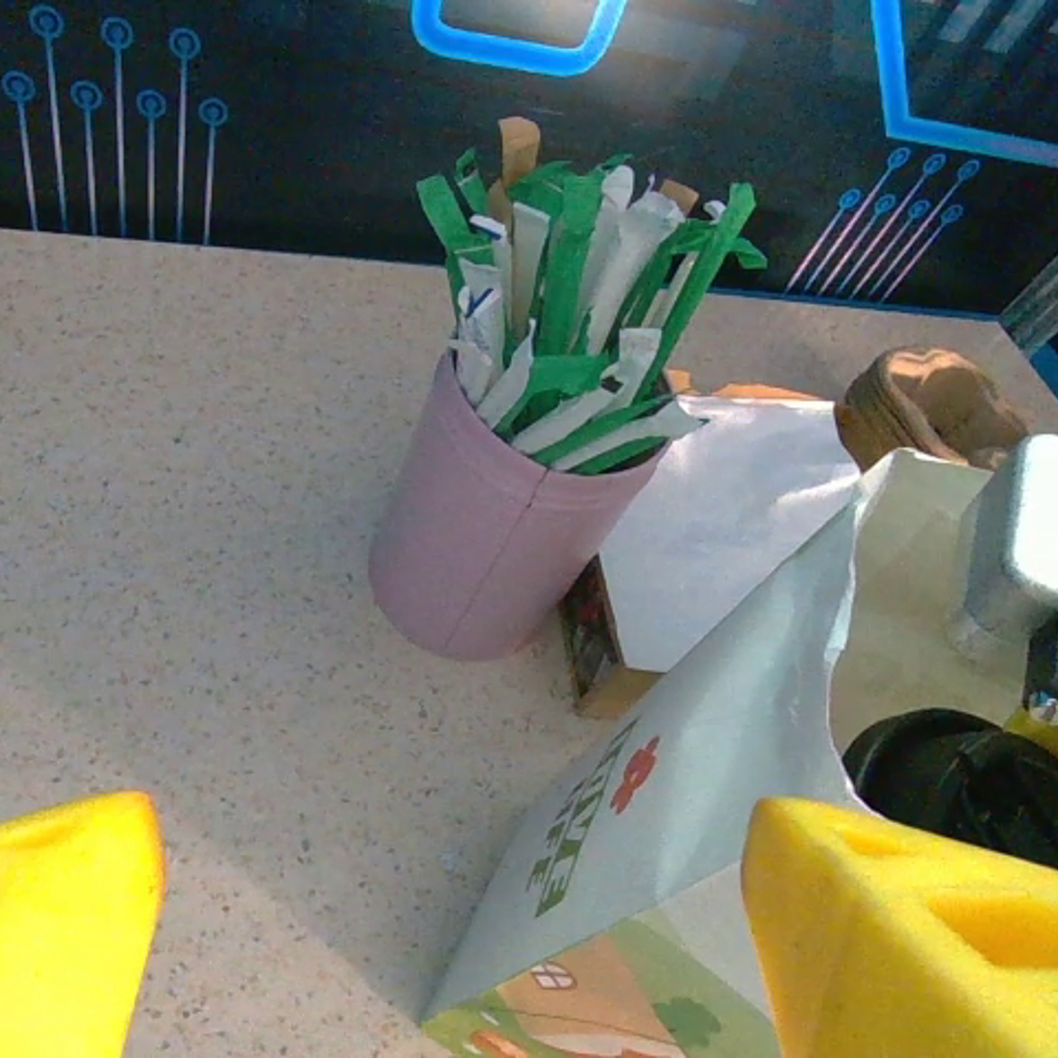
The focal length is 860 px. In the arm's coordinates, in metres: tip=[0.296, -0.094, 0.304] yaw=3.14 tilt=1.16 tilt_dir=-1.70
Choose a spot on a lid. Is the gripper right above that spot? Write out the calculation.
Lid: at (979, 783)
Going straight down, the gripper lands: below the picture
Offset right in the picture ~ 0.156 m
Offset up in the picture ~ 0.050 m
Picture right, in the arm's axes = (cos(yaw), sin(yaw)) = (cos(3.14), sin(3.14)) = (-1.000, 0.002)
Picture up, in the arm's axes = (-sin(yaw), cos(yaw)) = (-0.002, -1.000)
Move = offset right * picture right + offset up * picture up = 0.156 * (-1.000, 0.002) + 0.050 * (-0.002, -1.000) = (-0.156, -0.050) m
Goal = tip + move = (0.296, -0.094) + (-0.156, -0.050) = (0.140, -0.144) m
Distance to move = sqrt((-0.156)**2 + (-0.050)**2) = 0.164 m
Lined up (within 0.02 m)? 0.164 >= 0.02, so no
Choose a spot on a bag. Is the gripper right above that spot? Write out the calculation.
Bag: at (726, 750)
Going straight down, the gripper lands: below the picture
Offset right in the picture ~ 0.090 m
Offset up in the picture ~ 0.053 m
Picture right, in the arm's axes = (cos(yaw), sin(yaw)) = (cos(3.14), sin(3.14)) = (-1.000, 0.002)
Picture up, in the arm's axes = (-sin(yaw), cos(yaw)) = (-0.002, -1.000)
Move = offset right * picture right + offset up * picture up = 0.090 * (-1.000, 0.002) + 0.053 * (-0.002, -1.000) = (-0.090, -0.053) m
Goal = tip + move = (0.296, -0.094) + (-0.090, -0.053) = (0.206, -0.147) m
Distance to move = sqrt((-0.090)**2 + (-0.053)**2) = 0.104 m
Lined up (within 0.02 m)? 0.104 >= 0.02, so no
